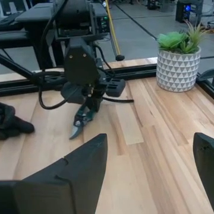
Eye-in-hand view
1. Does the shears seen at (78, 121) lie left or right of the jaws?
I'd say left.
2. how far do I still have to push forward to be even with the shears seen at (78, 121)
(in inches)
Around 13.7 inches forward.
